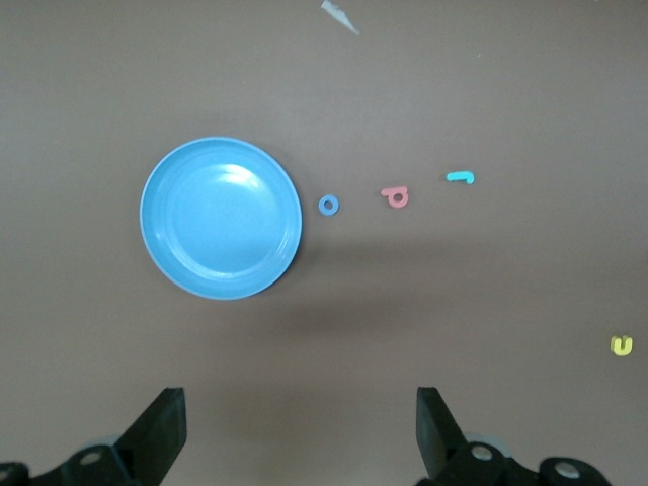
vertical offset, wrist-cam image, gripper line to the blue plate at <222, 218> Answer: 2.8 inches up.
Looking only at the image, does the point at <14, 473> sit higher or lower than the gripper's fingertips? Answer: Lower.
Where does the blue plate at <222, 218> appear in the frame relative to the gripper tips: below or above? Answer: Above.
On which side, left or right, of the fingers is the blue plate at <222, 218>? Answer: Left.
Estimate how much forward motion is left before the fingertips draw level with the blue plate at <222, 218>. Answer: 13.3 inches.
